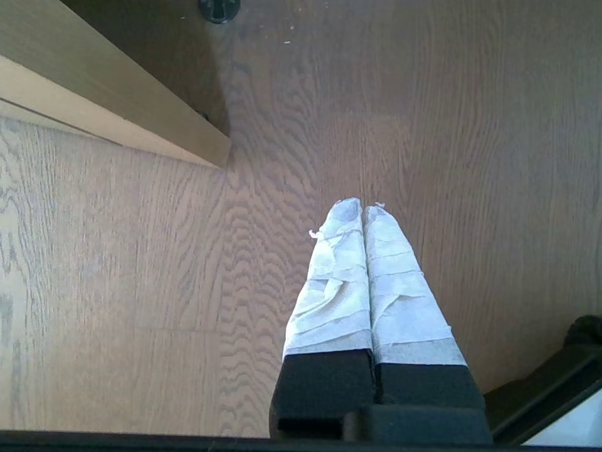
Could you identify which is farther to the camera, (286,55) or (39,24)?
(286,55)

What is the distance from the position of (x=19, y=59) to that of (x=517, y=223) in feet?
1.926

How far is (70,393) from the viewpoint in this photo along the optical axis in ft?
2.023

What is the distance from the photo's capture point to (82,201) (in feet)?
2.006

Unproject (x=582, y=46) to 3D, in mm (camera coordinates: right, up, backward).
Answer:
(409, 261, -571)

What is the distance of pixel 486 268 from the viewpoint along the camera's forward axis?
1.892ft

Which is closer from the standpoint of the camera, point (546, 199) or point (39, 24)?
point (39, 24)

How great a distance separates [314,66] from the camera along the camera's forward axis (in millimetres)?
600

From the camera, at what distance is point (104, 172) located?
0.610m

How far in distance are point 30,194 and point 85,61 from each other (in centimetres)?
43.8

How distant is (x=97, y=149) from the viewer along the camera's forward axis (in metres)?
0.609

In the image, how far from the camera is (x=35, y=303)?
0.620 metres

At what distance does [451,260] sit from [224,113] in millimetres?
395

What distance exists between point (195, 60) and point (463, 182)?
43.1 centimetres

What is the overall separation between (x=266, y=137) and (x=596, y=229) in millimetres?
496

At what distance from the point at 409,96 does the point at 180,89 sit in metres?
0.336

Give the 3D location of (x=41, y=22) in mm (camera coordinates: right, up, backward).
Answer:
(-141, 111, -230)

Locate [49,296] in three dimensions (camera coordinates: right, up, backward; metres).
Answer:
(-0.372, -0.105, -0.618)

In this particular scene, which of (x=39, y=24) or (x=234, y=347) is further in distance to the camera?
(x=234, y=347)

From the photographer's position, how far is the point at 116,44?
621 millimetres

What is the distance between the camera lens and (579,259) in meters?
0.566
